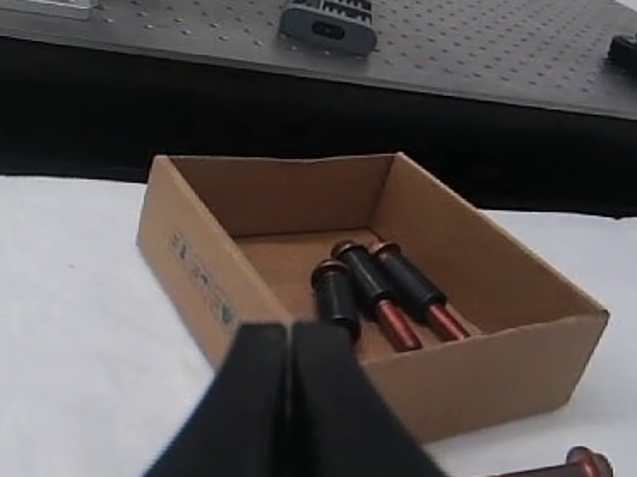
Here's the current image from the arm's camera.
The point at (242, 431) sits nine centimetres from the camera.
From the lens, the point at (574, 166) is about sixty-two centimetres away.
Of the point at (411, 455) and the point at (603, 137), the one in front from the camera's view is the point at (411, 455).
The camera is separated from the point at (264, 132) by fifty-two centimetres.
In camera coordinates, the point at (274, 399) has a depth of ten centimetres.
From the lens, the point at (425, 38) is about sixty-six centimetres away.
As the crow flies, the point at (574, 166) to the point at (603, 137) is three centimetres.
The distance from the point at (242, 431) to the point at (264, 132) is forty-four centimetres.
